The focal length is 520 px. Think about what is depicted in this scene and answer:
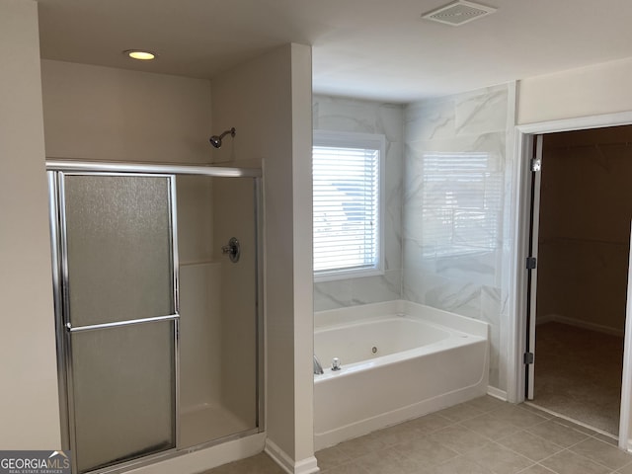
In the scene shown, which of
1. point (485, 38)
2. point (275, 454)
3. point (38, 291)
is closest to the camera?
point (38, 291)

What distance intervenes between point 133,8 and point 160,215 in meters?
1.00

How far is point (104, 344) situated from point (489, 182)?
9.18 ft

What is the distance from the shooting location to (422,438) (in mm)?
3250

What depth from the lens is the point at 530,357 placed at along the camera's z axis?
3.76 metres

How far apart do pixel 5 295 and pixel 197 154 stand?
1.77 metres

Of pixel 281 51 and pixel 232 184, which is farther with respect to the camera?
pixel 232 184

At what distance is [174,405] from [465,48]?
96.9 inches

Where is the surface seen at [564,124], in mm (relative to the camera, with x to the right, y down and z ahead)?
(1574, -710, 3295)

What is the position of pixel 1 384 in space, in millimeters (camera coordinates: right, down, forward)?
(-1257, 590, 2078)

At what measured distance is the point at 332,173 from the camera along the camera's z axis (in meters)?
4.16

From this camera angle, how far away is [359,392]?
3.26m

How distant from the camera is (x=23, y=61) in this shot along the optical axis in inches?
80.0

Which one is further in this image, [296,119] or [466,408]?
[466,408]

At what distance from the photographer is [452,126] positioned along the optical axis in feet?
13.4

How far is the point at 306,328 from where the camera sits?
285cm

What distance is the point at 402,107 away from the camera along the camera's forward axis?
449 centimetres

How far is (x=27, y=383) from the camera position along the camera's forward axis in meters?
2.14

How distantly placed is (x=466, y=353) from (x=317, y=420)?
4.29 ft

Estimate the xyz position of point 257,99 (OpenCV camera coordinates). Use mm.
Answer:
(-337, -790, 2980)

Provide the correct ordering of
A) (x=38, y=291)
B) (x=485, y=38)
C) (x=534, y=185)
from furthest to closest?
(x=534, y=185)
(x=485, y=38)
(x=38, y=291)

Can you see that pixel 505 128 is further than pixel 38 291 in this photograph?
Yes

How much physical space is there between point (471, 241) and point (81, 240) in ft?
9.07
